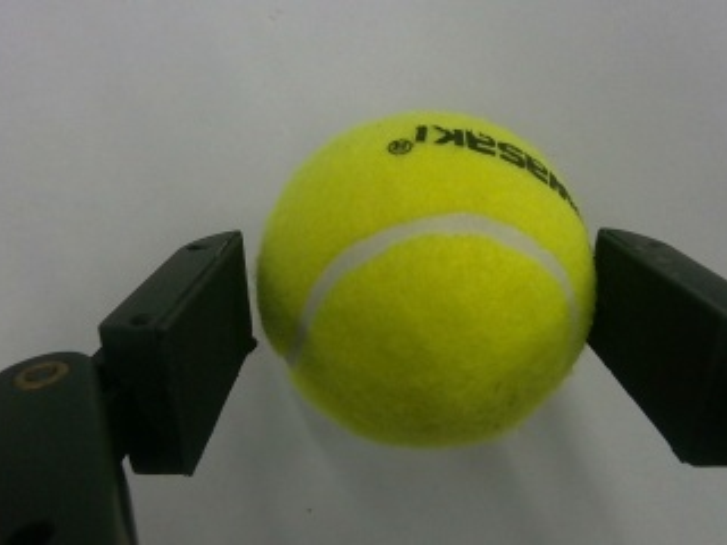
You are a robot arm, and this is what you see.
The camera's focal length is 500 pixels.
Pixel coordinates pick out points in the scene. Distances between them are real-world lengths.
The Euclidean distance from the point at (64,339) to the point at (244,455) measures 59 millimeters.
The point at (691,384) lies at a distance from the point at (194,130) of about 133 millimeters.
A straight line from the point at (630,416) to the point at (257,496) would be 104 millimeters long.
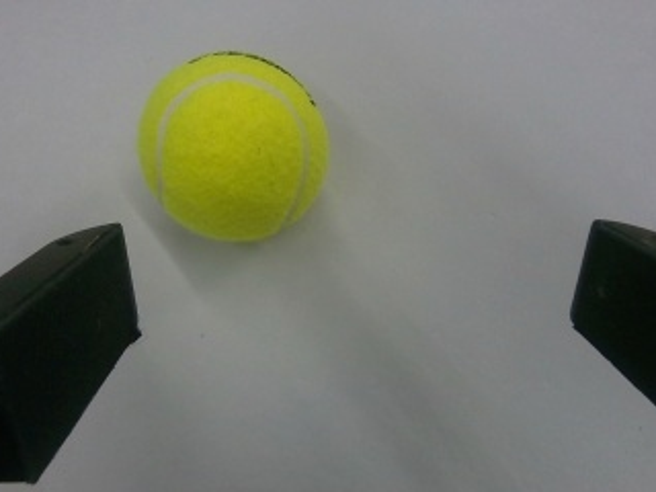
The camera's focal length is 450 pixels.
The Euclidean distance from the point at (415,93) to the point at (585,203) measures 93 millimeters.
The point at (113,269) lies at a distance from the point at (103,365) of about 18 millimeters.
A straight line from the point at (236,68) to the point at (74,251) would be 86 millimeters long.
